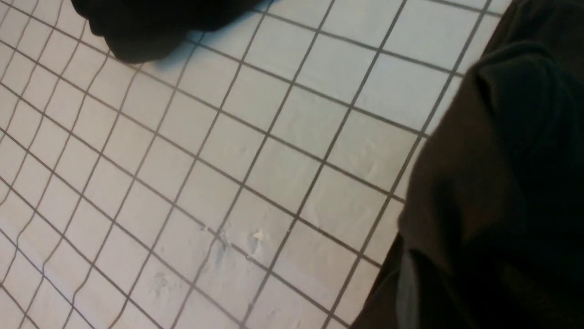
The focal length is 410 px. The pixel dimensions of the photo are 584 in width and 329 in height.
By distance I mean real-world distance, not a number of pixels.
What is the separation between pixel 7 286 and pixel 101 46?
242 millimetres

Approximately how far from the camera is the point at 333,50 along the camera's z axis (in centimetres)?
27.1

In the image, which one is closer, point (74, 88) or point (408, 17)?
point (408, 17)

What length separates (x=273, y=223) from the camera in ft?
0.883

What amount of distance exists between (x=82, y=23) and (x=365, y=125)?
0.315 m

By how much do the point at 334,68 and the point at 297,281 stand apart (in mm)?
137

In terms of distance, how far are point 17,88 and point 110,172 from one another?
18.6 centimetres

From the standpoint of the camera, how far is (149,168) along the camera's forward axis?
32.9 centimetres

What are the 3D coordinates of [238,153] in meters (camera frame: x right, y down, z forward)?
(-0.044, -0.013, 0.292)

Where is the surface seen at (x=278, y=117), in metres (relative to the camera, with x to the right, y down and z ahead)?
(-0.015, -0.037, 0.282)

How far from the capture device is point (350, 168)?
252 mm

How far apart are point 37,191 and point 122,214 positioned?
4.70 inches

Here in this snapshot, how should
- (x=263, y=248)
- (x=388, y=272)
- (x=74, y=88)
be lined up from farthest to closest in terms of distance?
(x=74, y=88)
(x=263, y=248)
(x=388, y=272)

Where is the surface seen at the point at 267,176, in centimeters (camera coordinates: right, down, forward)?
(-2.2, 0.3, 27.8)

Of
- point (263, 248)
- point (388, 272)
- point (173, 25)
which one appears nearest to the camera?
point (388, 272)

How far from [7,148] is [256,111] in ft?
1.000

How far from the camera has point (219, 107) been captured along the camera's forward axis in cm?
30.7

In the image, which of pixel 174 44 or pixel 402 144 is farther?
pixel 174 44

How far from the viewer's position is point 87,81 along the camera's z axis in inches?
15.12

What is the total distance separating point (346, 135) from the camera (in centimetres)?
25.7

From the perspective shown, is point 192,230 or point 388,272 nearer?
point 388,272

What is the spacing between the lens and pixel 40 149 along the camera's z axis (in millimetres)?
400

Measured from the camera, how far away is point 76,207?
36.2cm
